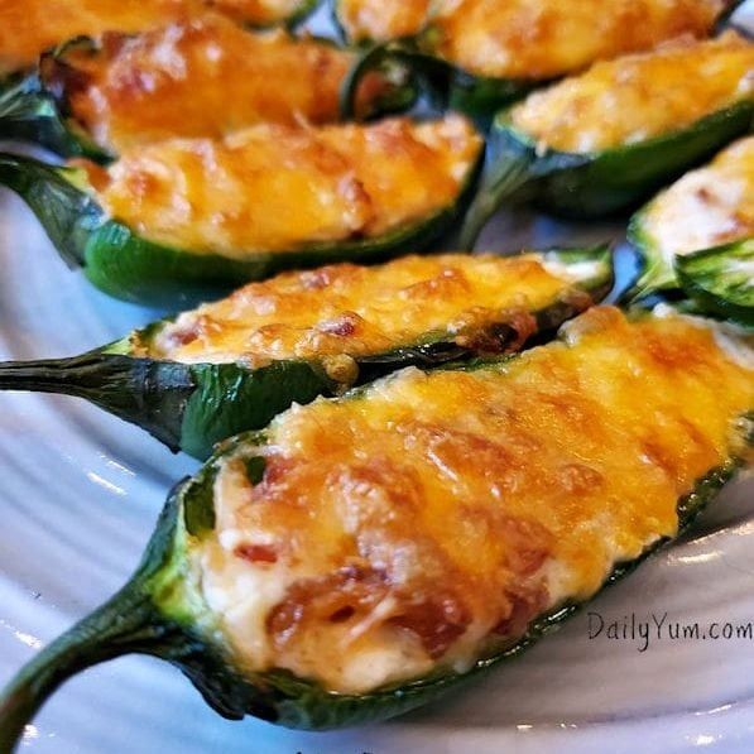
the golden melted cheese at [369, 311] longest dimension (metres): 0.063
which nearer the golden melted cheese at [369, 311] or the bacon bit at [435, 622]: bacon bit
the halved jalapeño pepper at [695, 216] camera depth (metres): 0.221
